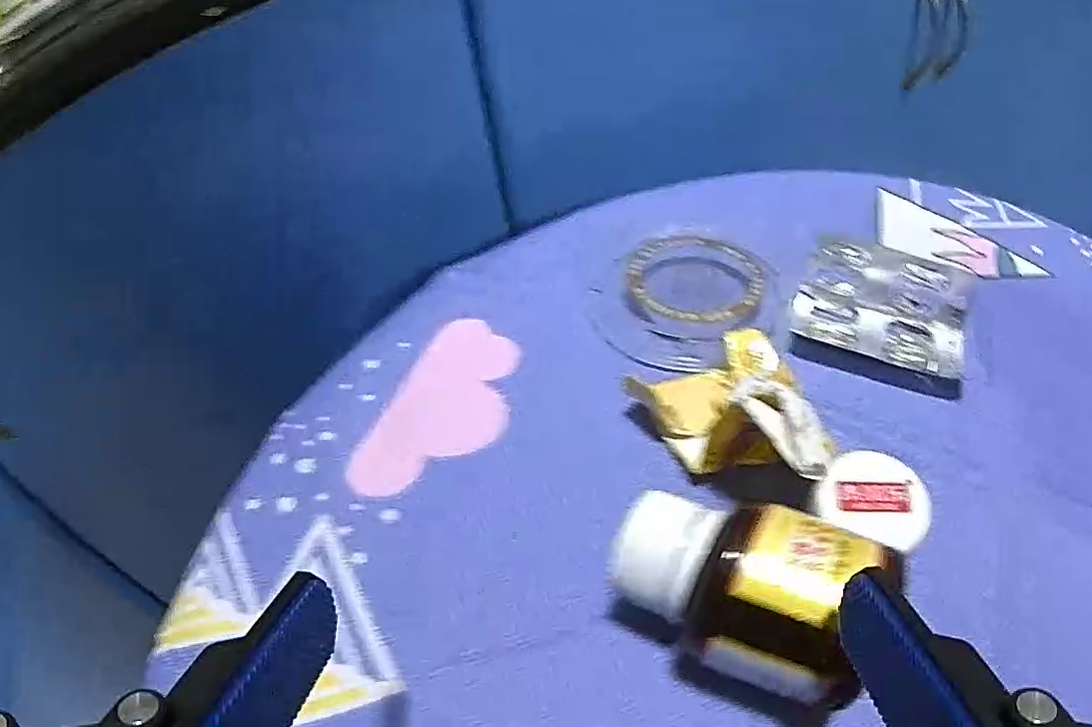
- If the wrist rolled 180 degrees so the camera is upside down, would the red label at pixel x=863, y=497 show up to the right or left of the white lid at pixel x=668, y=534?
- left
- Which side edge of the image does the red label at pixel x=863, y=497 manage to be nearer to than the white lid at pixel x=668, y=534, left or right?
- right
- A person stands in front of the camera, facing it. Which of their hands, right or left, is nearer to the brown bottle at pixel x=751, y=583?
- left
